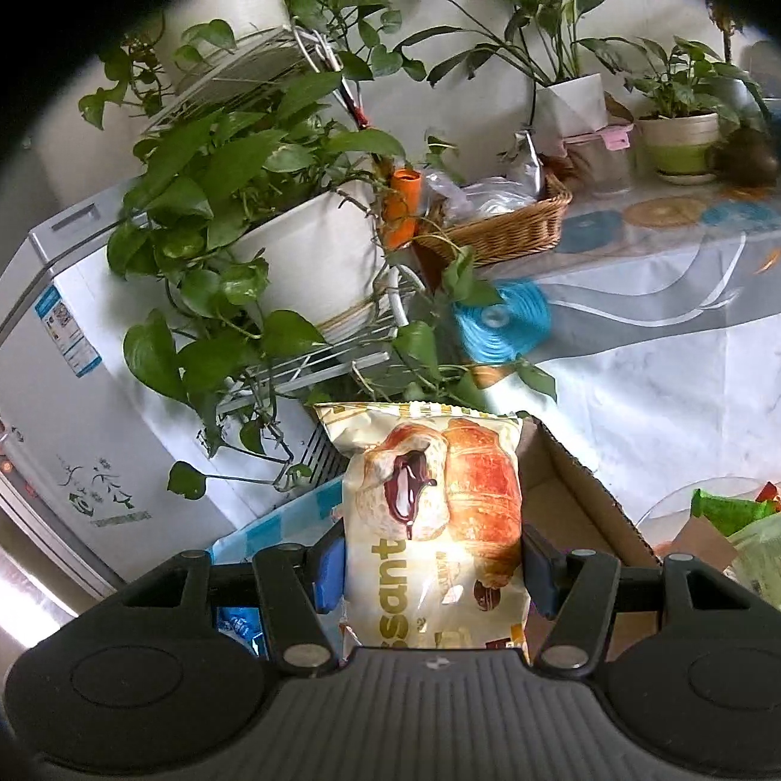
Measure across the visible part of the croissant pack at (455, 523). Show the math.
Physical size ~ 4.8 cm
Edges: (344, 529), (520, 521)
Size in pixels = sqrt((520 - 344)**2 + (529 - 521)**2) = 176 px
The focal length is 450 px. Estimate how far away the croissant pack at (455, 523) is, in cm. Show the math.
Depth = focal length * physical size / size in pixels = 450 * 4.8 / 176 = 12.3 cm
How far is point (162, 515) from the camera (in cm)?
54.6
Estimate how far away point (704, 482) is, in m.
0.557
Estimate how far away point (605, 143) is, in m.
0.500
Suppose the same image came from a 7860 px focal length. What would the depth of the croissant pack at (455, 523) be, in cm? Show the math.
Depth = focal length * physical size / size in pixels = 7860 * 4.8 / 176 = 214.4 cm
